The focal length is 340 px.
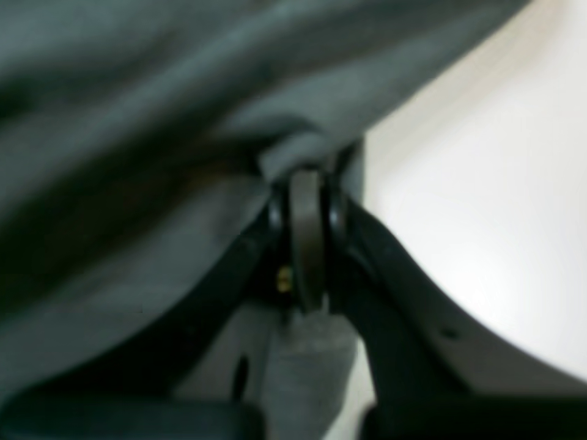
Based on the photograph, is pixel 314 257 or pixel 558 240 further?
pixel 558 240

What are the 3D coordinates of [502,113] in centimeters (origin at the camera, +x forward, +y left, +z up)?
(12.7, -8.4, 4.2)

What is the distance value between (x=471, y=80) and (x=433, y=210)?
0.05 m

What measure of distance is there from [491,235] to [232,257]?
11.1 centimetres

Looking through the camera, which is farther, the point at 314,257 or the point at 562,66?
the point at 562,66

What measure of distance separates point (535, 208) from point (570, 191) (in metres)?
0.02

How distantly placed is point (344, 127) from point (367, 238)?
0.169 feet

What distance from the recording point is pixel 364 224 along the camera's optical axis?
0.09 m

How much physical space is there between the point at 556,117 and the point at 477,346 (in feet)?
0.41

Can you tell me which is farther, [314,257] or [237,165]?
[237,165]

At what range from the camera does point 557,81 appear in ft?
0.42

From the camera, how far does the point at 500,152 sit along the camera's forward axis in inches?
5.10

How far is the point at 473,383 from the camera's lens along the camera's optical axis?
0.150 ft

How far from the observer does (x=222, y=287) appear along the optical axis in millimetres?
71

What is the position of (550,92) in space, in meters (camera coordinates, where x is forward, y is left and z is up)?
(0.128, -0.105, 0.052)

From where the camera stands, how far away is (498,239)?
0.443ft

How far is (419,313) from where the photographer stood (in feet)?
0.20

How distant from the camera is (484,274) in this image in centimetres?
13.7

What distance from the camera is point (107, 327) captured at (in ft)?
0.43

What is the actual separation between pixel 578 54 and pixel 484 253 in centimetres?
8.9

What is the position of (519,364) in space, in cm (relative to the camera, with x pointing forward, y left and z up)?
(4.9, -3.5, -2.2)
